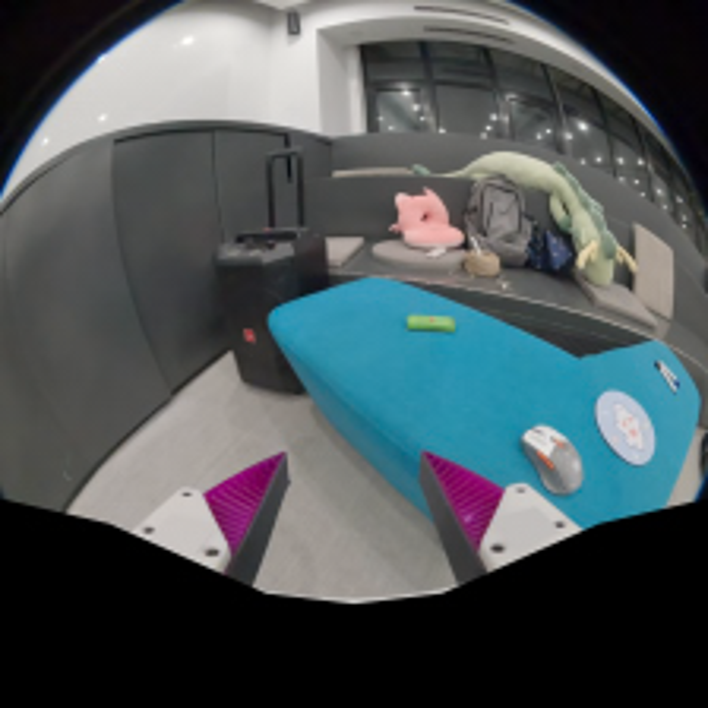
Query: Tell me whether point column 282, row 583 is closer to the camera than the pink soft toy.
Result: yes
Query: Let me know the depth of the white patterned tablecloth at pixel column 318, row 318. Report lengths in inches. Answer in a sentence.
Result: I don't see the white patterned tablecloth anywhere in the frame.
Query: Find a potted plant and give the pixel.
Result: I can't see the potted plant here.
Query: At which pixel can you see a teal bench, and how far away, in inches?
Result: column 444, row 374, 19.2 inches
Query: Give the pixel coordinates of the mouse.
Result: column 557, row 459
